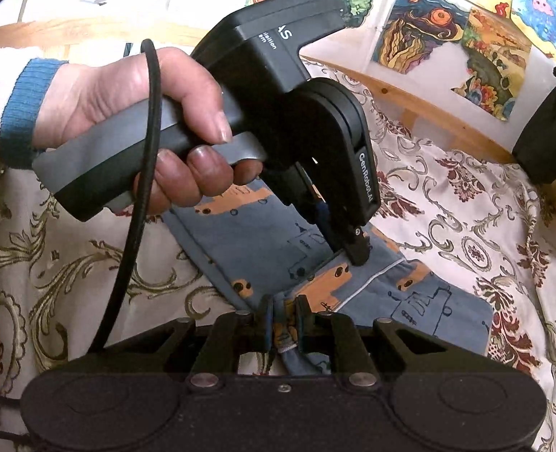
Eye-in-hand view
(1) Quick check: how far is pixel (x=205, y=168) from pixel (x=508, y=267)? Give it in inches. No need to be exact. Tell me briefly.
Solution: Estimated: 19 in.
(2) Which would the camera see as farther away: pixel (x=179, y=125) or pixel (x=508, y=267)? Tell me briefly.
Solution: I think pixel (x=508, y=267).
(3) quick check: pixel (x=86, y=306) or pixel (x=78, y=226) closer to cam? Tell me briefly.
Solution: I'd say pixel (x=86, y=306).
(4) How far does the camera sit from pixel (x=497, y=134)? Give it in inches. No need to be exact. Tell me briefly.
Solution: The depth is 26 in.
(5) Say the depth of pixel (x=205, y=168). Give it in inches. No need to be exact. Tell me briefly.
Solution: Close to 5 in.
